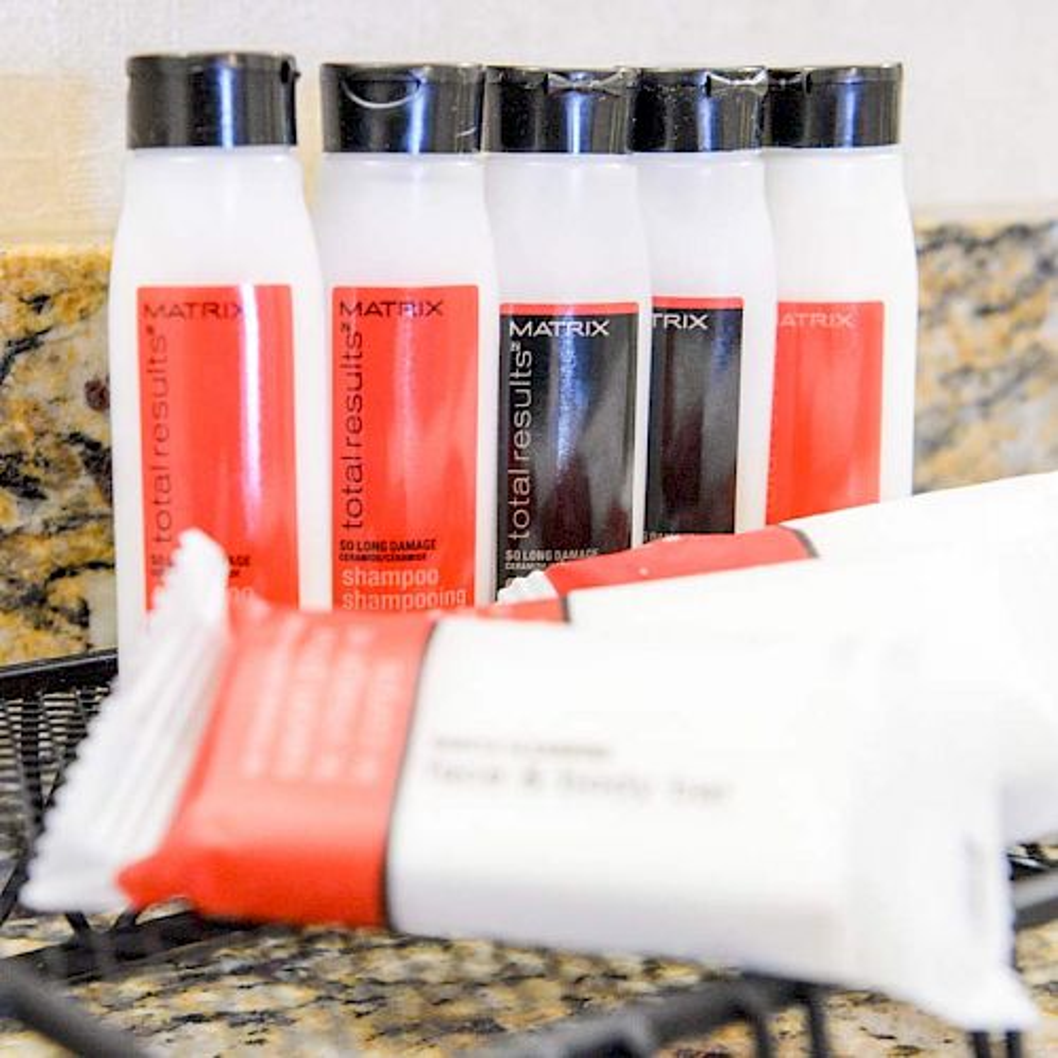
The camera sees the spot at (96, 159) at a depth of 52.4 centimetres.
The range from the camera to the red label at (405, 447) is 47.1 centimetres.
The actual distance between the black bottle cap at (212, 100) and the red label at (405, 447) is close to 6.8 centimetres.
